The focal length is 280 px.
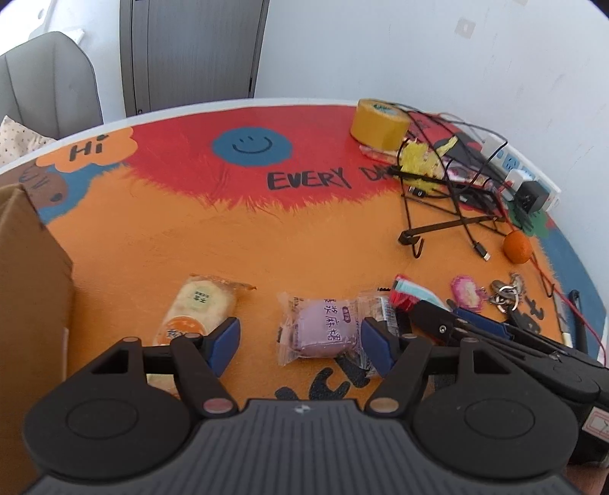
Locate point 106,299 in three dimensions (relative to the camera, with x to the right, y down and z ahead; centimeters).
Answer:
(-14.3, 3.2, 17.1)

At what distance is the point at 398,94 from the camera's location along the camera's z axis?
74.5 centimetres

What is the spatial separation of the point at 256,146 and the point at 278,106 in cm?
13.2

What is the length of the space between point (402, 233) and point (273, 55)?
1596 millimetres

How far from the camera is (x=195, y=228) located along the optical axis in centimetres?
22.6

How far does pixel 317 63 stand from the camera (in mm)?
1040

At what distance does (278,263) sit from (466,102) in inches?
26.72

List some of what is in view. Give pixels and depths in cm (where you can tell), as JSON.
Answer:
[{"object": "purple snack packet", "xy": [321, 331], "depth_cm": 16.6}, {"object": "orange table mat", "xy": [266, 248], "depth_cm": 22.8}, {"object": "yellow biscuit packet", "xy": [200, 308], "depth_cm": 16.0}, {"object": "cardboard box", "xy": [30, 289]}]

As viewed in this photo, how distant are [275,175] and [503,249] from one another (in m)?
0.30

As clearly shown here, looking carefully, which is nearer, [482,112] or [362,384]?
[362,384]

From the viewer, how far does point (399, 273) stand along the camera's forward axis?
238 mm

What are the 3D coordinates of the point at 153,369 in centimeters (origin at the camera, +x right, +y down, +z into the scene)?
(-5.2, 4.0, 8.4)

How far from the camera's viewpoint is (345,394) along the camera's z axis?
0.17m

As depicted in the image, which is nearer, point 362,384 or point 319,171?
point 362,384

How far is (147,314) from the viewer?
0.17 m

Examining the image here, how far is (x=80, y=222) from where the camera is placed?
0.20 m

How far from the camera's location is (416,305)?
17.7 centimetres

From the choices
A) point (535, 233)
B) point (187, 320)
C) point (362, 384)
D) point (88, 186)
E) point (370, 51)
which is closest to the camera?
point (187, 320)
